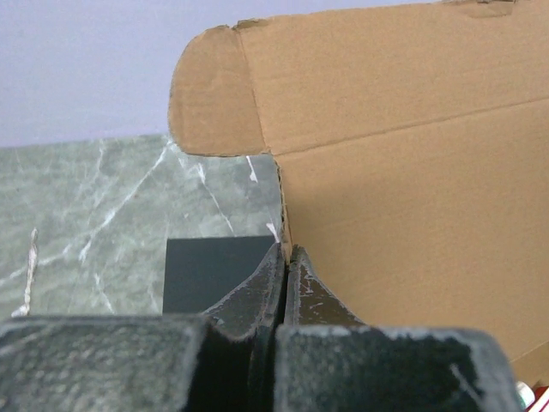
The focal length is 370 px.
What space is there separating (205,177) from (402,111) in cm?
29.1

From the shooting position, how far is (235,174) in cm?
44.0

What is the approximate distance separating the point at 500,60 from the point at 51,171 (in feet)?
1.391

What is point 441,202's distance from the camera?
0.194 meters

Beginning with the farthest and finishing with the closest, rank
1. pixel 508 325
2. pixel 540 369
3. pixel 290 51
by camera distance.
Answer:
pixel 540 369 → pixel 508 325 → pixel 290 51

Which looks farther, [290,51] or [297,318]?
[290,51]

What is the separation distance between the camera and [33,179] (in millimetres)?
402

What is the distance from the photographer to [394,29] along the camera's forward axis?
17.1 centimetres

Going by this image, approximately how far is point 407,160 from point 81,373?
0.579 feet

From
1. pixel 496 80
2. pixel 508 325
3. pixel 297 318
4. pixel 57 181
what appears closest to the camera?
pixel 297 318

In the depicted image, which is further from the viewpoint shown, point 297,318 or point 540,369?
point 540,369

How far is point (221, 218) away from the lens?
40.0cm

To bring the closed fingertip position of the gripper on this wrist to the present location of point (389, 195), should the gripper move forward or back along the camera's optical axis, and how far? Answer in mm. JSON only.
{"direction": "forward", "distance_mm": 34}

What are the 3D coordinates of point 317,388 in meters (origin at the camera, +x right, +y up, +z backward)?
(0.004, -0.015, -0.030)

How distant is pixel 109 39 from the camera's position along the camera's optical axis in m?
0.376

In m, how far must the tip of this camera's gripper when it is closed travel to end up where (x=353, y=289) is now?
0.054

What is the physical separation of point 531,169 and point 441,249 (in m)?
0.078

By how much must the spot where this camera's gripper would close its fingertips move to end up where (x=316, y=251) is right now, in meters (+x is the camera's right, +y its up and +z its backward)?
(0.013, -0.003, -0.025)

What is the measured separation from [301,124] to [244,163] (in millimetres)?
294

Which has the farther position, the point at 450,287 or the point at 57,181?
the point at 57,181

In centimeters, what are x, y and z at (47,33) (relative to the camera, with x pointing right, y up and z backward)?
(-20.8, 15.9, -35.8)

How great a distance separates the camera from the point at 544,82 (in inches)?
7.93

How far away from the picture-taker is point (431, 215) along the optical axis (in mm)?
194

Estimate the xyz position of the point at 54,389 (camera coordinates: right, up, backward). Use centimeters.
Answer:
(-1.8, -1.5, -3.2)

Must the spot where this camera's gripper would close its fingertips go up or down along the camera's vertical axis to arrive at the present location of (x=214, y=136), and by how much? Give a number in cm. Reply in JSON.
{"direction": "up", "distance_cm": 4.6}

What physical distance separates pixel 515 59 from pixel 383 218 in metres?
0.118

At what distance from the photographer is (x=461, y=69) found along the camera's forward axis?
0.604ft
